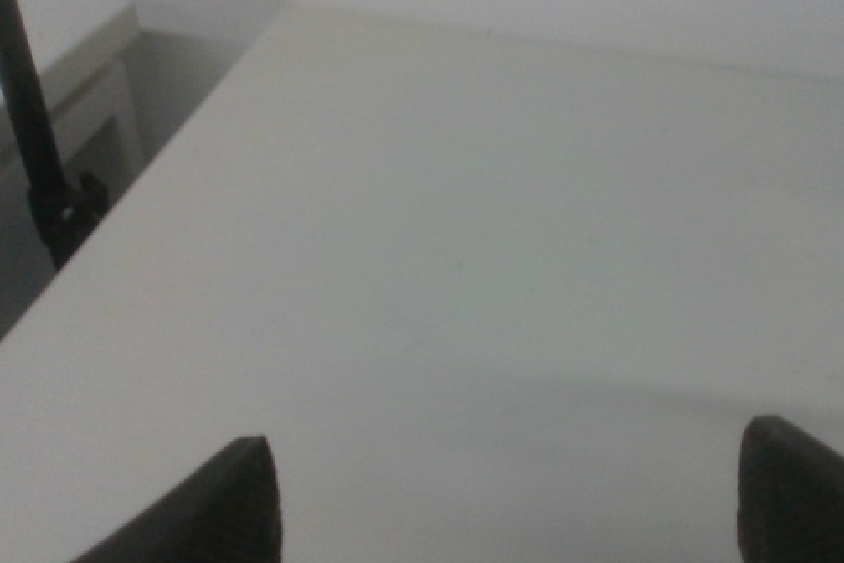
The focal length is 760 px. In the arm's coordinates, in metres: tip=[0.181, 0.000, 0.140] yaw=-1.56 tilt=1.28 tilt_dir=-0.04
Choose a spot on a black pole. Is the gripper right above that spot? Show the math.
Black pole: at (30, 121)
Spot straight below the gripper: below the image
Gap right in the image ≈ -0.225 m
Gap up in the image ≈ 0.293 m
Image right, in the arm's axes = (cos(yaw), sin(yaw)) = (cos(-1.56), sin(-1.56)) = (0.011, -1.000)
Image up, in the arm's axes = (-sin(yaw), cos(yaw)) = (1.000, 0.011)
Move = gap right * image right + gap up * image up = -0.225 * (0.011, -1.000) + 0.293 * (1.000, 0.011) = (0.291, 0.228) m
Goal = tip + move = (0.181, 0.000) + (0.291, 0.228) = (0.472, 0.228) m
Length of the move = sqrt(0.291^2 + 0.228^2) = 0.370 m
Lined up (within 0.02 m)? 0.370 >= 0.02, so no
